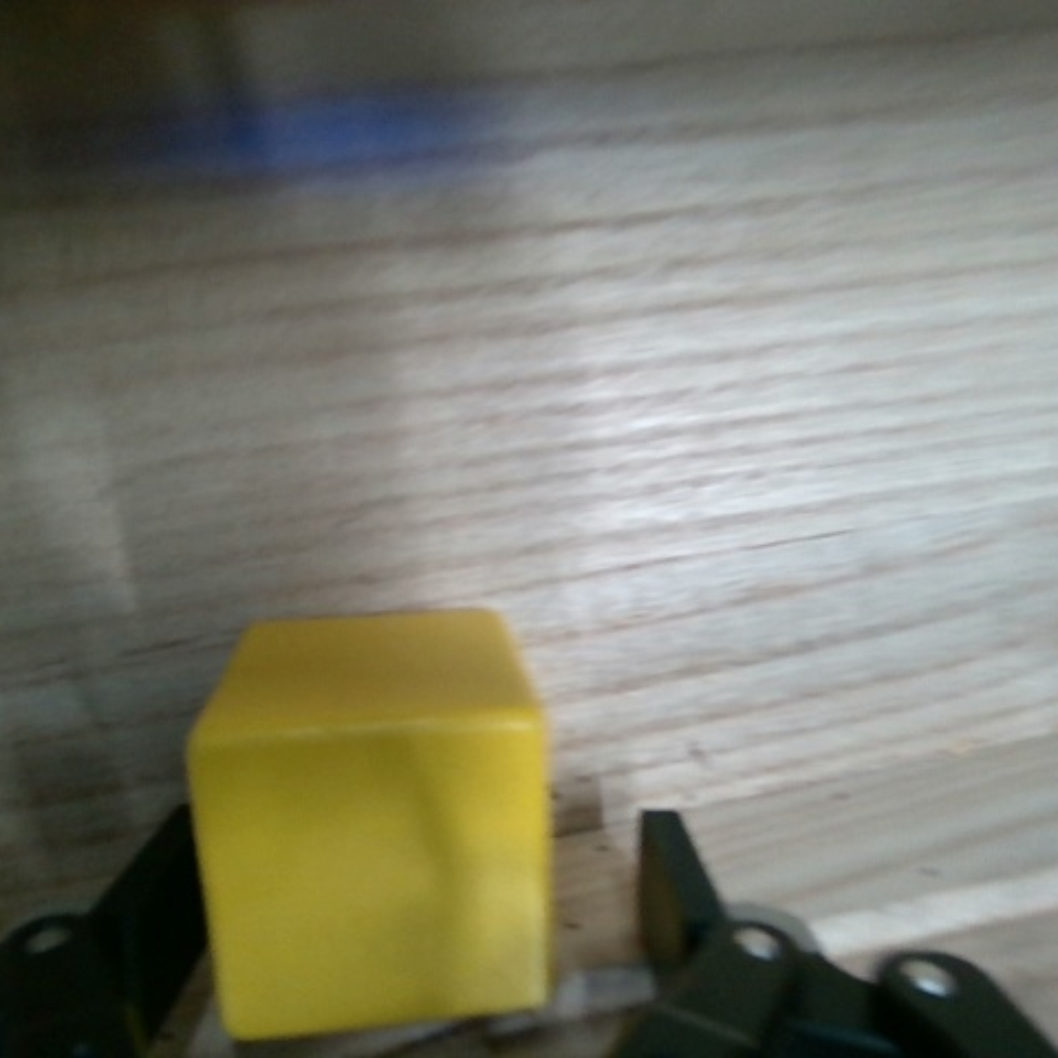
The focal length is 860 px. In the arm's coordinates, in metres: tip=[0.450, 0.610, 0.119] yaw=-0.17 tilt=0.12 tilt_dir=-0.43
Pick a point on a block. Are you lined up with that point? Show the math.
Block: at (371, 818)
Going straight down, the gripper lands at: (436, 842)
Error right in the image ≈ -0.011 m
Error up in the image ≈ 0.027 m
Image right, in the arm's axes = (cos(yaw), sin(yaw)) = (cos(-0.17), sin(-0.17)) = (0.986, -0.169)
Image up, in the arm's axes = (-sin(yaw), cos(yaw)) = (0.169, 0.986)
Move = error right · image right + error up · image up = -0.011 · (0.986, -0.169) + 0.027 · (0.169, 0.986) = (-0.006, 0.028) m
New position = tip + move = (0.450, 0.610) + (-0.006, 0.028) = (0.444, 0.638) m
Length of the move = √((-0.006)² + 0.028²) = 0.029 m
Lined up (within 0.02 m)? 0.029 ≥ 0.02, so no
